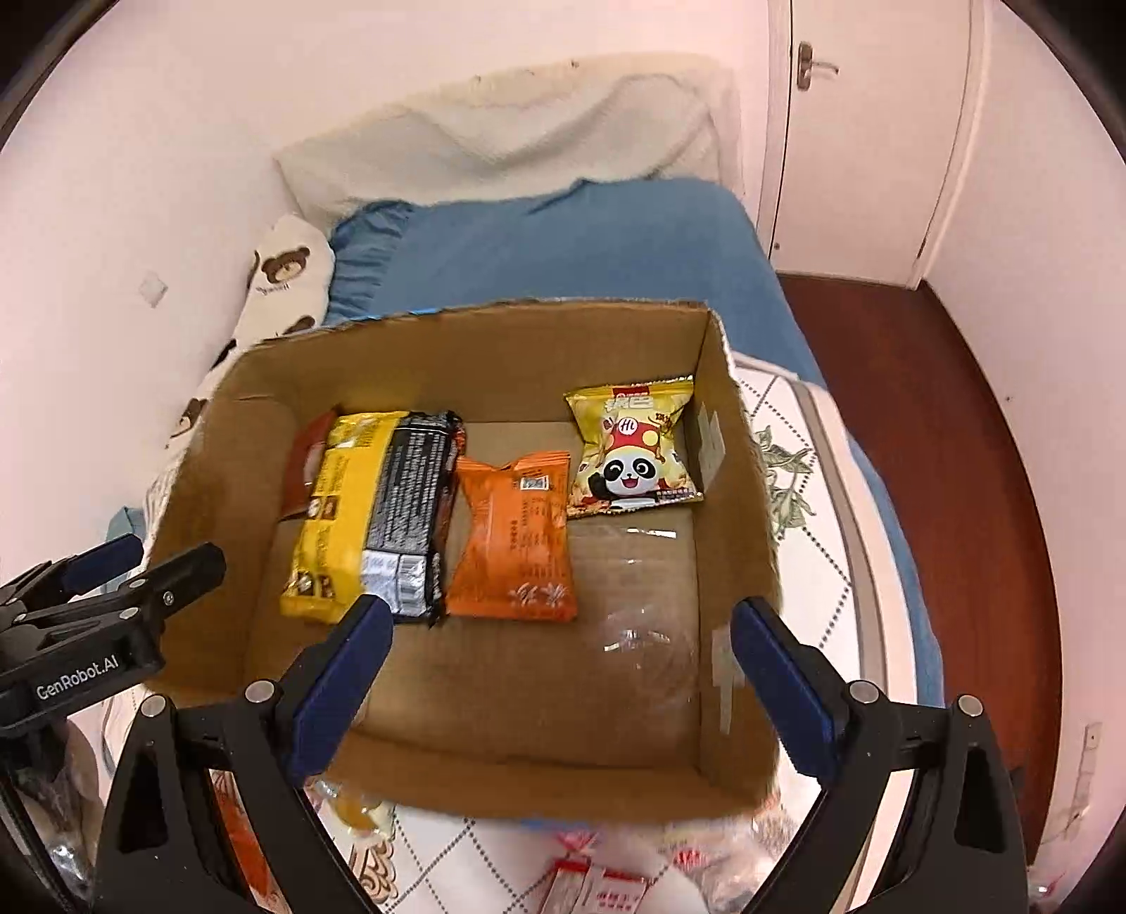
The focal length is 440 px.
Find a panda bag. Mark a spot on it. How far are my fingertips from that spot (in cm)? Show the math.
Where the fingertips would meet: pixel (564, 596), depth ~ 12.9 cm
Panda bag: pixel (631, 467), depth ~ 25.1 cm
Ahead = object depth - fingertip depth = 25.1 - 12.9 = 12.2 cm
Right of the fingertips ~ 4.0 cm
Down from the fingertips ~ -4.1 cm
Distance = sqrt(ahead**2 + right**2 + down**2) = sqrt(12.2**2 + 4.0**2 + (-4.1)**2) = 13.5 cm
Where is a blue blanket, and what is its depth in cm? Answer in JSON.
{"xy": [631, 239], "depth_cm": 95.0}
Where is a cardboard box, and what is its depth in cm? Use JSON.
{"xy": [592, 718], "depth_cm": 21.5}
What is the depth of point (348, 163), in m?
1.061
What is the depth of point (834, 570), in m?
0.231
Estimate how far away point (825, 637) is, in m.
0.213
